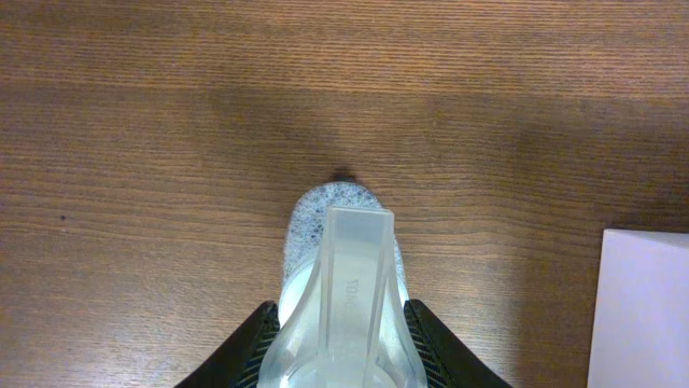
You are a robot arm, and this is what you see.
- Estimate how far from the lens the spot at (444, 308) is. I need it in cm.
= 23.5
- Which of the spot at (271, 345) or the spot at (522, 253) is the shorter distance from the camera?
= spot at (271, 345)
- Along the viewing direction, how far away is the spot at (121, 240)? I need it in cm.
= 24.4
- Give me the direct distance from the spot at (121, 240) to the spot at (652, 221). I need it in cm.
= 35.9
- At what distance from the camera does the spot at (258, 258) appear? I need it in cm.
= 24.0
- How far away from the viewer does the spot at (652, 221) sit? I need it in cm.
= 22.5
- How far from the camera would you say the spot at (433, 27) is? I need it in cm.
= 22.7
